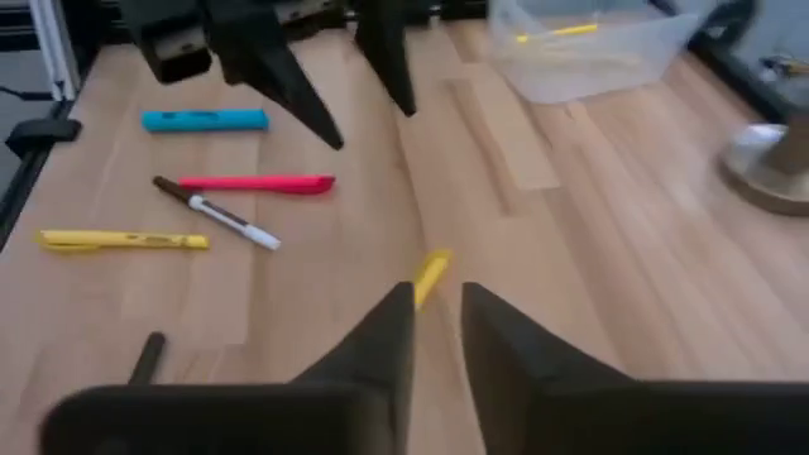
Which half of the photo should I crop off to remove the yellow marker at (60, 240), right or left?
A. left B. right
A.
To list the yellow marker at (60, 240) ahead of the pink marker at (282, 183) when naming things across the image from one edge to the other, which edge, right or left, do you begin at?
A. left B. right
A.
